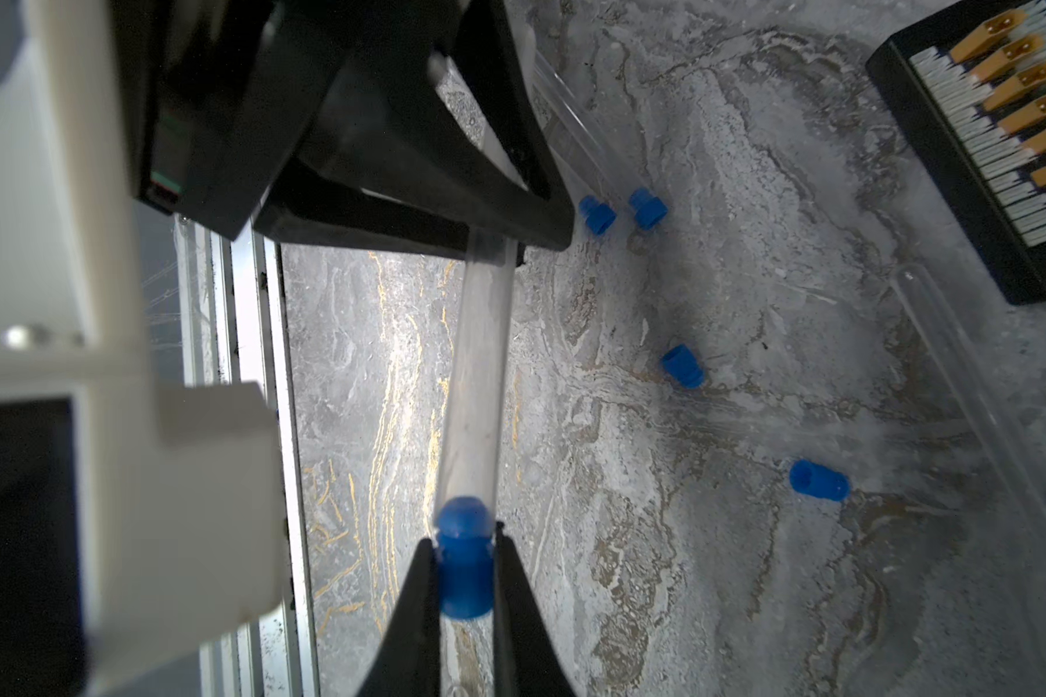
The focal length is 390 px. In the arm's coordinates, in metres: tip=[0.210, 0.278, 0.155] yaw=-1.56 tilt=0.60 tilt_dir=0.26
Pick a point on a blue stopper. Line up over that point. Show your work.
Blue stopper: at (466, 572)
Where the gripper would land: (479, 564)
Gap right in the picture ≈ -0.001 m
Gap up in the picture ≈ 0.003 m
Picture right, in the arm's axes = (cos(yaw), sin(yaw)) = (cos(-1.56), sin(-1.56)) = (0.011, -1.000)
Picture up, in the arm's axes = (-sin(yaw), cos(yaw)) = (1.000, 0.011)
Move = gap right * picture right + gap up * picture up = -0.001 * (0.011, -1.000) + 0.003 * (1.000, 0.011) = (0.003, 0.001) m
Target = tip + move = (0.210, 0.278) + (0.003, 0.001) = (0.213, 0.279) m
Length of the move = sqrt(0.003^2 + 0.001^2) = 0.003 m
Lined up to begin with (within 0.02 m)? 0.003 < 0.02, so yes
